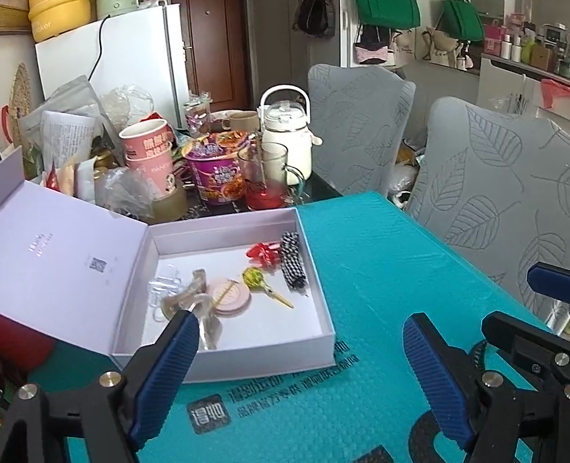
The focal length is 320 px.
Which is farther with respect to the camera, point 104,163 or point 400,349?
point 104,163

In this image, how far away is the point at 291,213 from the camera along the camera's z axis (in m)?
0.453

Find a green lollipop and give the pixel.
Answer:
(254, 279)

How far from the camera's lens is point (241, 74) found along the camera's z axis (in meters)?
3.653

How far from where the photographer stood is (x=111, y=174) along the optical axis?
0.411 meters

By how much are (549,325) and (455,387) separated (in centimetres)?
51.3

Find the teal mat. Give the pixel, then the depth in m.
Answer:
[365, 271], 0.416 m

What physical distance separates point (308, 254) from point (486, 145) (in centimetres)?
40.3

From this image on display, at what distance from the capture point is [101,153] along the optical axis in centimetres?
55.8

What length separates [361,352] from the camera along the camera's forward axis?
0.316 meters

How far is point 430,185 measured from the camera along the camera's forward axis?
568mm

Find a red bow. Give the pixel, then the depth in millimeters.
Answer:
(263, 253), 418 millimeters

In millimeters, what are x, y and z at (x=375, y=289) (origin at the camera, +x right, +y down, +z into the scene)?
(116, 75, 390)

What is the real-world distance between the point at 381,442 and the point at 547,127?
0.572 m

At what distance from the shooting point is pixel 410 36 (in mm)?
1769

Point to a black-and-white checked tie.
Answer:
(291,260)

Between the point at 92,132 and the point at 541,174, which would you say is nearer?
the point at 541,174

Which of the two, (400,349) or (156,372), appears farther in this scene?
(400,349)

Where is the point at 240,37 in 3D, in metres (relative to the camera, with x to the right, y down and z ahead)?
(-0.575, -2.434, 3.377)

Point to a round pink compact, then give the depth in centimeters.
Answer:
(229, 297), 37.4 centimeters

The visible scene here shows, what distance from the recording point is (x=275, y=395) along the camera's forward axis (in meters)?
0.283

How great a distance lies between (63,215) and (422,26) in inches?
97.47
